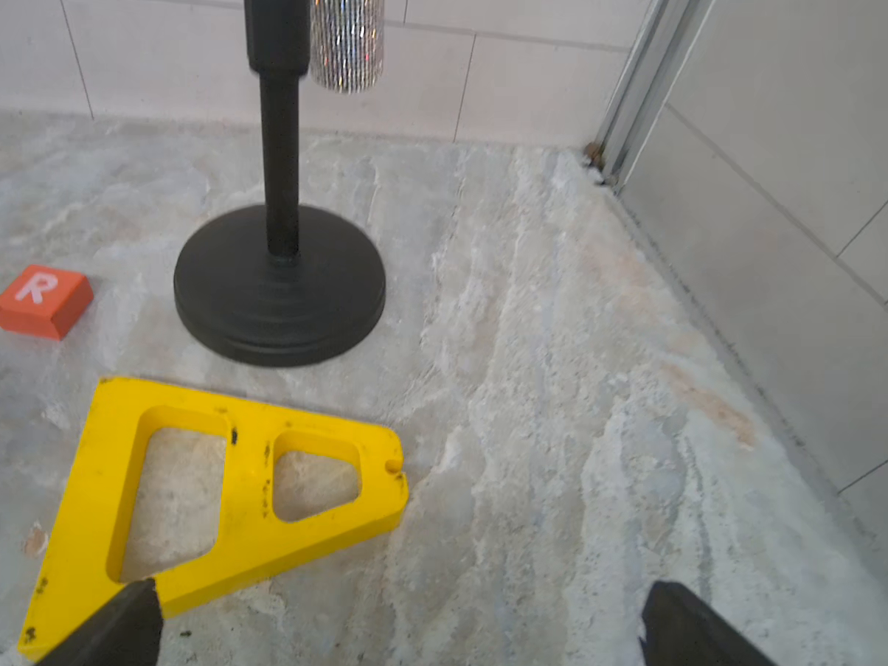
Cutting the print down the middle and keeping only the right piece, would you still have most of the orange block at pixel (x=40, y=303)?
no
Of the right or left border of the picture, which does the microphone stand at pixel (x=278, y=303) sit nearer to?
left
